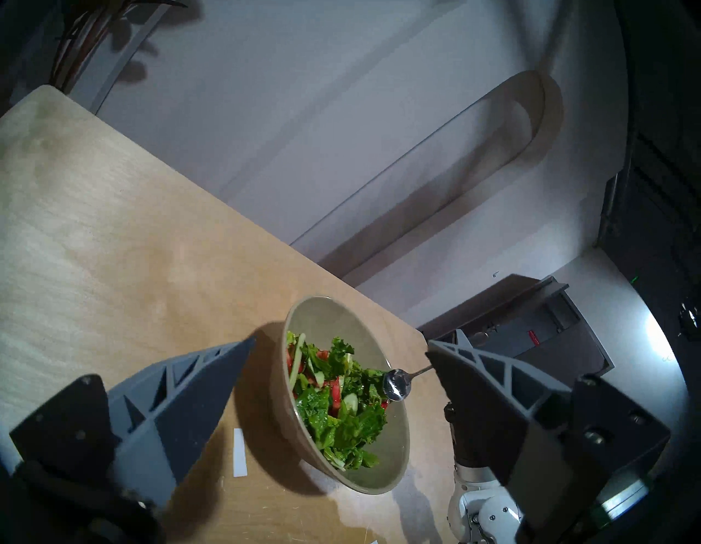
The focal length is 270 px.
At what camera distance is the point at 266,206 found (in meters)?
1.55

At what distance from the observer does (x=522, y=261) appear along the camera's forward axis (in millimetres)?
3093

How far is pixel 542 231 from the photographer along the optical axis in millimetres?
2681

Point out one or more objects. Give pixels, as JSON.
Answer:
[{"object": "olive-beige bowl", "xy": [279, 402]}]

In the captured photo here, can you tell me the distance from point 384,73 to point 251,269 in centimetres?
121.8

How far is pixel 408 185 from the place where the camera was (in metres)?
1.90

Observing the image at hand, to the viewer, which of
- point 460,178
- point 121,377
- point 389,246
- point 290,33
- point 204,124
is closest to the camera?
point 121,377

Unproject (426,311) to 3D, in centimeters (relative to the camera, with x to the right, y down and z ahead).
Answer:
(101.2, 51.2, 325.9)

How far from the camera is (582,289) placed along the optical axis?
3378 millimetres

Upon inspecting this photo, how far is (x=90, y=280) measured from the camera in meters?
0.20

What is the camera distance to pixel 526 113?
1650mm

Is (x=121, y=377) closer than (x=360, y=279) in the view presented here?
Yes

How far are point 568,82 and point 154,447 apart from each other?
2.30 meters

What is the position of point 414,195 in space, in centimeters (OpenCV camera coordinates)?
(52.4, -56.1, 197.6)

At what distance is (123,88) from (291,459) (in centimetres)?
164.7

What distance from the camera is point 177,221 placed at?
12.86 inches

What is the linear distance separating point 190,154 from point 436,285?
231.1 cm

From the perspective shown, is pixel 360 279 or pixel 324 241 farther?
pixel 360 279
